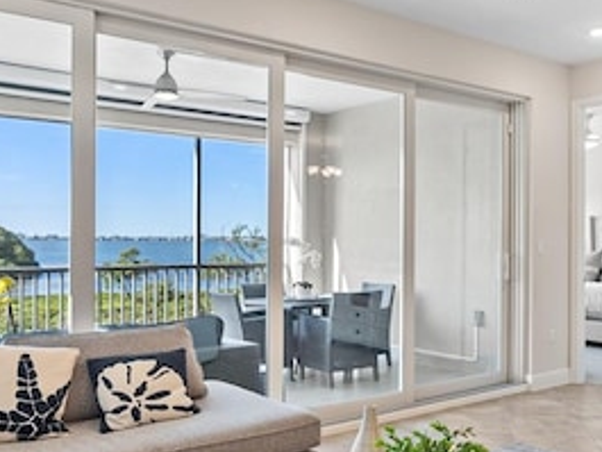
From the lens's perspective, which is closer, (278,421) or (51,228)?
(278,421)

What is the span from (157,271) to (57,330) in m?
0.63

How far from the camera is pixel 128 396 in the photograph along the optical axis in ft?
9.51

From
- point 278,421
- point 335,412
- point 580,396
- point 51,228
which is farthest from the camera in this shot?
point 580,396

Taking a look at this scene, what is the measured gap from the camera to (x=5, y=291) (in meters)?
3.53

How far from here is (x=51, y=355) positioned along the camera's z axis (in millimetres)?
2883

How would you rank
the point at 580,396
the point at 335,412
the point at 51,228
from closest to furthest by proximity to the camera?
the point at 51,228 < the point at 335,412 < the point at 580,396

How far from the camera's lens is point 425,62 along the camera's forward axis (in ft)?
16.4

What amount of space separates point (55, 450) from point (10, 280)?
1.23 m

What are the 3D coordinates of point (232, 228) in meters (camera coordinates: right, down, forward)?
(-0.39, 0.03, 4.21)

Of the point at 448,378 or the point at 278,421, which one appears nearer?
the point at 278,421

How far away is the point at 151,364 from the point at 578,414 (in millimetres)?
3239

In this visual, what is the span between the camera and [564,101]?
5.94 m

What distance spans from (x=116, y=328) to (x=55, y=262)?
0.47 m

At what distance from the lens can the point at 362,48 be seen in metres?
4.66

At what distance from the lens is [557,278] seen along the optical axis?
227 inches

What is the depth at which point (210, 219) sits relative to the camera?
164 inches

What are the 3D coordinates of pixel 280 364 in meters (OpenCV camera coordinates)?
(-0.12, 0.87, 4.25)

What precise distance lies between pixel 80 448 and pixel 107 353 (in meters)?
0.60

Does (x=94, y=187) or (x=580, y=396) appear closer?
(x=94, y=187)

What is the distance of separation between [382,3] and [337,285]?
1880mm

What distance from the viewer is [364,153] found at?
499cm

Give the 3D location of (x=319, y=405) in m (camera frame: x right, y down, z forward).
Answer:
(0.13, 1.19, 4.47)
